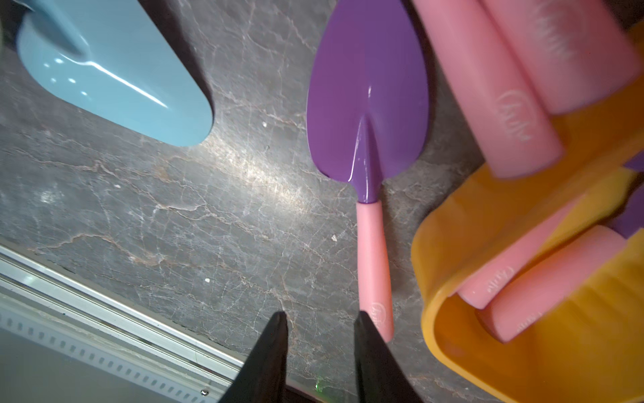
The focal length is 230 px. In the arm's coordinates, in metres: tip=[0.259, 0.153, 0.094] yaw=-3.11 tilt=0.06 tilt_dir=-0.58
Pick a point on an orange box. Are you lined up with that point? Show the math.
Orange box: at (453, 224)
Spot straight below the gripper: (325, 217)
Error right in the image ≈ 0.075 m
Error up in the image ≈ 0.019 m (measured in the arm's xy plane; from this camera angle, the point appears below the landing spot)
Image right, in the arm's axes = (cos(yaw), sin(yaw)) = (cos(-3.11), sin(-3.11)) = (-1.000, -0.032)
Image up, in the arm's axes = (-sin(yaw), cos(yaw)) = (0.032, -1.000)
Move = error right * image right + error up * image up = 0.075 * (-1.000, -0.032) + 0.019 * (0.032, -1.000) = (-0.074, -0.021) m
Goal = tip + move = (0.259, 0.153) + (-0.074, -0.021) = (0.185, 0.132) m
Length of the move = sqrt((-0.074)^2 + (-0.021)^2) = 0.077 m
Lined up (within 0.02 m)? 0.077 >= 0.02, so no
